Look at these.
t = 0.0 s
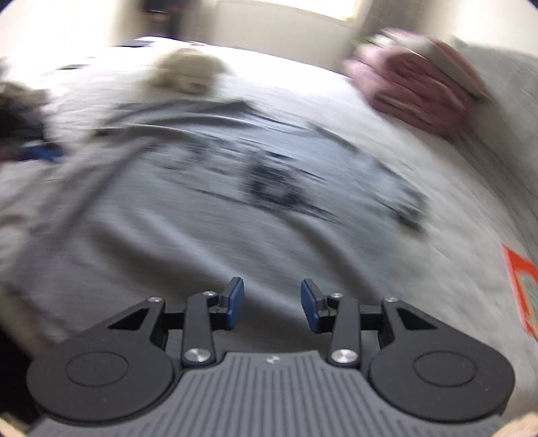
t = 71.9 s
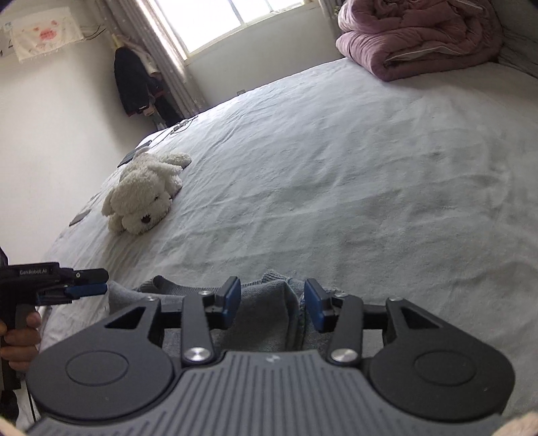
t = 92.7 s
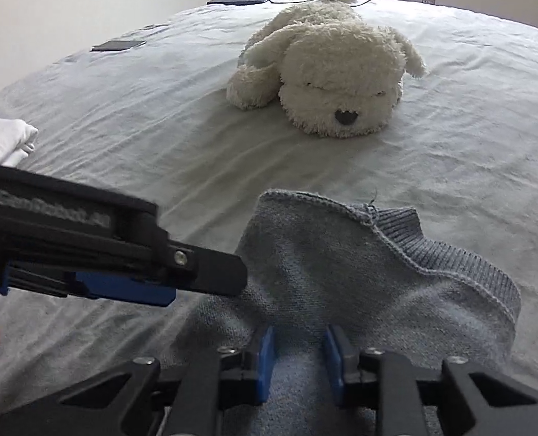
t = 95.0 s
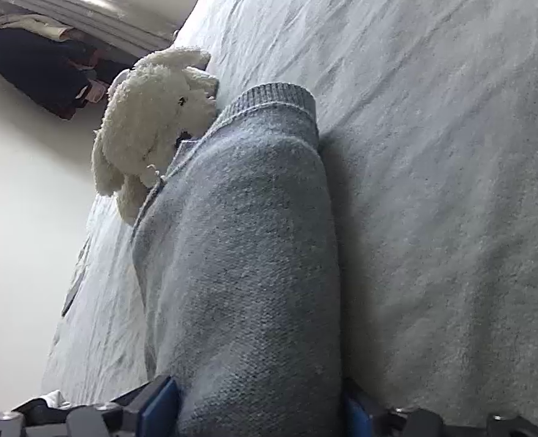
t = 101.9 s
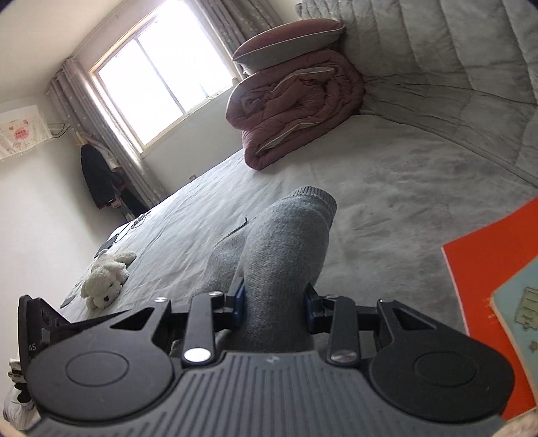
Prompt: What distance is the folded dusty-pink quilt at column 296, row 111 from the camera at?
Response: 32.1 inches

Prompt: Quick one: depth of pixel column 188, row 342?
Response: 2.5 inches

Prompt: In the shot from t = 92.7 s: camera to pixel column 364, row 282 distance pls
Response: 6.2 inches

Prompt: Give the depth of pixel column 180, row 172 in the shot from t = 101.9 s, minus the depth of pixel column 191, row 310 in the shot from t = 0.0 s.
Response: 101.5 inches

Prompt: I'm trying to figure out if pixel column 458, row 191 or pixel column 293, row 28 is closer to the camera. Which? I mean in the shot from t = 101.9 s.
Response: Pixel column 458, row 191

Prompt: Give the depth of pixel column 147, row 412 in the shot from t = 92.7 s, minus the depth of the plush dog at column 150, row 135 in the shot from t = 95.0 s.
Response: -15.7 inches

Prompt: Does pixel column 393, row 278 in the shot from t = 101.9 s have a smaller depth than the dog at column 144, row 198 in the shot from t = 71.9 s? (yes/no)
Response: Yes

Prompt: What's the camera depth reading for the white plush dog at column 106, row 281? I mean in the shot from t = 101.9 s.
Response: 25.8 inches

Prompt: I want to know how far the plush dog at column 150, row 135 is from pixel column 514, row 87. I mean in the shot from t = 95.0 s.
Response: 15.7 inches

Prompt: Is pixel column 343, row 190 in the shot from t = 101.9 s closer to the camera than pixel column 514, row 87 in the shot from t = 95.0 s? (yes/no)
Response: No

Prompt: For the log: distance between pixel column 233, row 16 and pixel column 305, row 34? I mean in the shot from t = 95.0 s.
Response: 15.2 inches

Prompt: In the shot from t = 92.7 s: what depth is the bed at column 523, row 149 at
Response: 13.3 inches

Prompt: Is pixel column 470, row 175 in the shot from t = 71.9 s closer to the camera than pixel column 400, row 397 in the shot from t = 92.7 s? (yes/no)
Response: No

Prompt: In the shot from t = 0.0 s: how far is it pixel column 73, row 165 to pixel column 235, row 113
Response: 13.4 inches

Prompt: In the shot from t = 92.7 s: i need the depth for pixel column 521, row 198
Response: 10.9 inches

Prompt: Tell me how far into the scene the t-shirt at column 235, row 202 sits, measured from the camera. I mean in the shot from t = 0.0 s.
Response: 11.6 inches

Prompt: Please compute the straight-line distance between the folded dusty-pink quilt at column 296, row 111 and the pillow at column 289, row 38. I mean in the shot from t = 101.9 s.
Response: 10.5 inches

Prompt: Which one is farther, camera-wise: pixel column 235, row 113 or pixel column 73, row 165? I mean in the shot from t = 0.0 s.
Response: Pixel column 235, row 113

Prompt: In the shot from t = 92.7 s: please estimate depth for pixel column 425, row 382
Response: 3.2 inches

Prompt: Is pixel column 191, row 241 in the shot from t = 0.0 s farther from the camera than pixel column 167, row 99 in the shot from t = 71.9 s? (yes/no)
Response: No

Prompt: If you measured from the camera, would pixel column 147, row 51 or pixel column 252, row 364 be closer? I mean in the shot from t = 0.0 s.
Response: Pixel column 252, row 364

